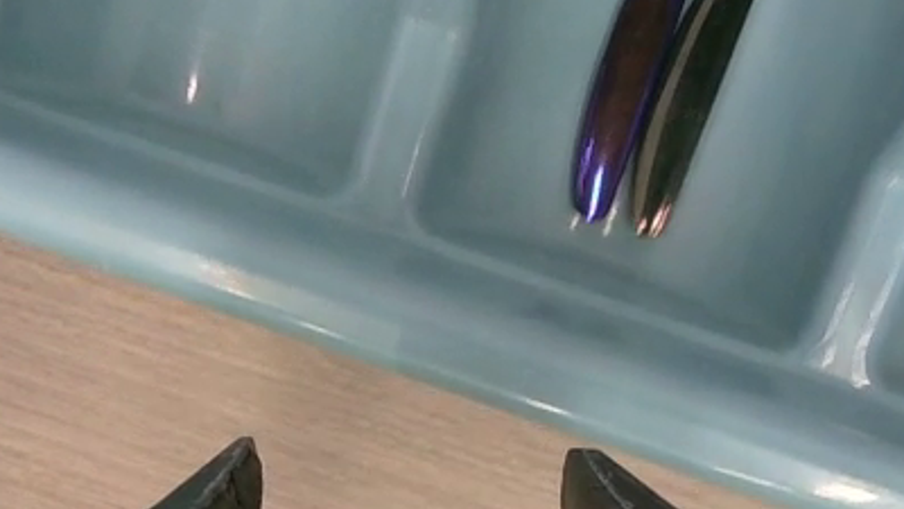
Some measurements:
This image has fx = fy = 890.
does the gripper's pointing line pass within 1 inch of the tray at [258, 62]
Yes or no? No.
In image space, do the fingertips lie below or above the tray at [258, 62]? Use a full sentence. In the picture, the fingertips are below the tray at [258, 62].
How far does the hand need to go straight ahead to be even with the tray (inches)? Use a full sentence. Along the gripper's pointing direction, the tray lies ahead of the fingertips by 6.2 inches.
